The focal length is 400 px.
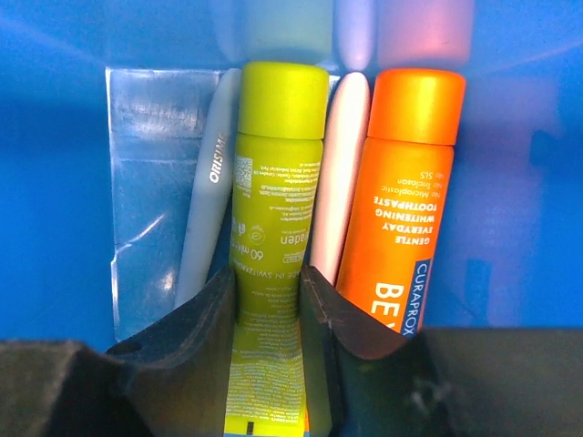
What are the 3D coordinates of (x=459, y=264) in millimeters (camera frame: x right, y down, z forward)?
(57, 16, 137)

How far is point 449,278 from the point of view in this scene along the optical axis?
143 millimetres

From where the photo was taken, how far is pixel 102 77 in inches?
5.44

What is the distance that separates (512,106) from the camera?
112 millimetres

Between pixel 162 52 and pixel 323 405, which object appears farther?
pixel 162 52

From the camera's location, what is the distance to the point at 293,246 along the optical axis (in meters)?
0.131

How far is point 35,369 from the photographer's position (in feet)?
0.101

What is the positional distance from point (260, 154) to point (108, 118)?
0.214ft

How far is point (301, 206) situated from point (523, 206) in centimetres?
6.3

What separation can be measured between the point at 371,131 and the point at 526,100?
0.149ft

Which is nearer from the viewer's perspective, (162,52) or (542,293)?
(542,293)

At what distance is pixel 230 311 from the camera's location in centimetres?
11.7

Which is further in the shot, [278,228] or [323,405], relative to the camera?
[278,228]

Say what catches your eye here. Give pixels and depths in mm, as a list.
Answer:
- lime-green toothpaste tube (273, 183): 123 mm
- orange tube (396, 200): 131 mm

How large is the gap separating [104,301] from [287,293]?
76 millimetres

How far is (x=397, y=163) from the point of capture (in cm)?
12.9

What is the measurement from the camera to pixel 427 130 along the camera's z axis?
0.125m

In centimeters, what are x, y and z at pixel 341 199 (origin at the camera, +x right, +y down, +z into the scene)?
(1.8, -0.7, 14.4)
